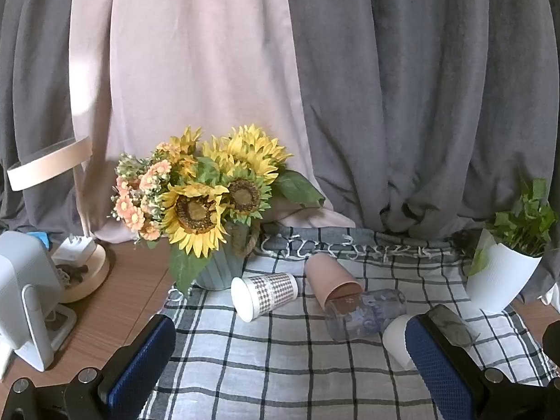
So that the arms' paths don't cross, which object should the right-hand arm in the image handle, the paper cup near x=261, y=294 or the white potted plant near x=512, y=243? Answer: the white potted plant
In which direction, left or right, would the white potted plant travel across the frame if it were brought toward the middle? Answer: left
